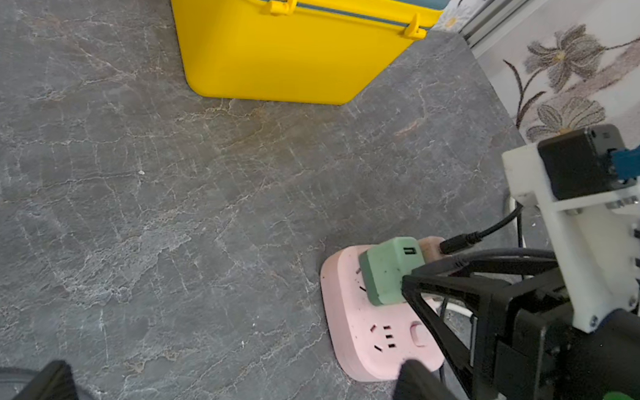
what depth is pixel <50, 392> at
3.3 inches.
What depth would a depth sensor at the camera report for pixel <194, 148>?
13.7 inches.
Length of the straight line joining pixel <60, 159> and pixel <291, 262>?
8.1 inches.
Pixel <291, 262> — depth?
14.4 inches.
